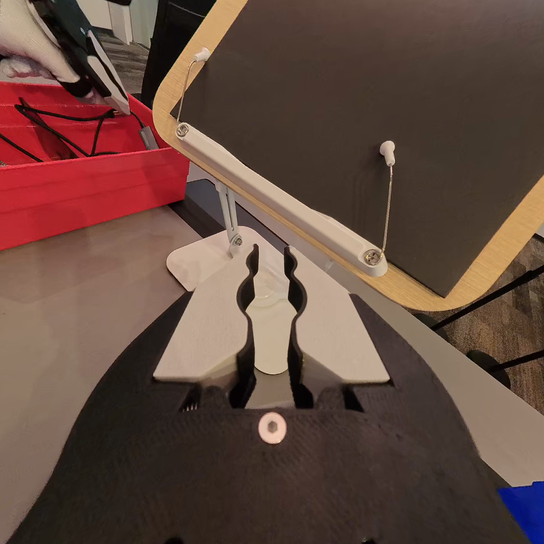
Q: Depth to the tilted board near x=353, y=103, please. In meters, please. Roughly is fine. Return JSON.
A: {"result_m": 0.19}
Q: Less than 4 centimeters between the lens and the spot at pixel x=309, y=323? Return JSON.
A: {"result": false}
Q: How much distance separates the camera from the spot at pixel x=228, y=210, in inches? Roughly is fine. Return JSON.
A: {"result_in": 11}
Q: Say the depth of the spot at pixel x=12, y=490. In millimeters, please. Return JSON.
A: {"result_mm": 162}
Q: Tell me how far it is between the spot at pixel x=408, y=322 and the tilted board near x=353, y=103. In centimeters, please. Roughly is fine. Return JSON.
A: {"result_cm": 34}
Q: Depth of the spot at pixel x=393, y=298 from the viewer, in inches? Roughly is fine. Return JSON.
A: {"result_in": 7}
